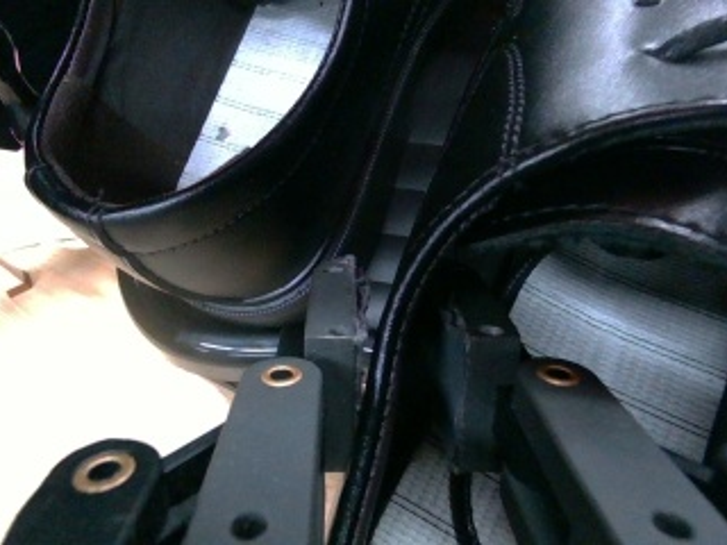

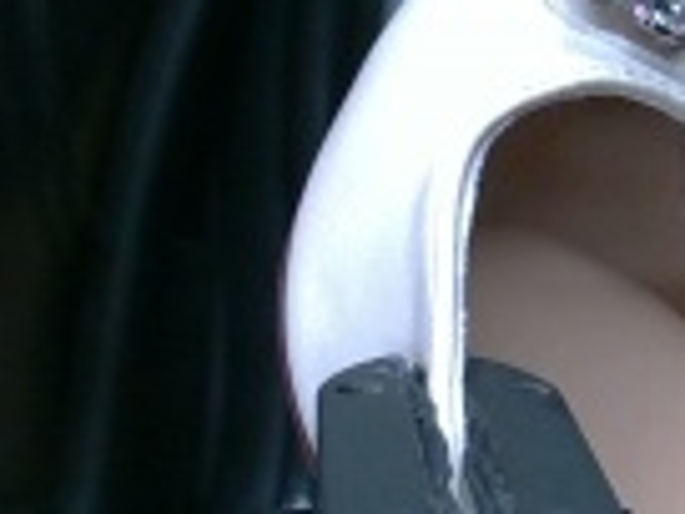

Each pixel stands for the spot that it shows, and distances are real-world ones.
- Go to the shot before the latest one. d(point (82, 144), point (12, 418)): 23.6cm
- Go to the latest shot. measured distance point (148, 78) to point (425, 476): 13.1cm
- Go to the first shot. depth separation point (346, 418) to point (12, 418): 20.2cm
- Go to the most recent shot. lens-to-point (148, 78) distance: 20.1cm
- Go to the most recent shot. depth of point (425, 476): 8.7cm
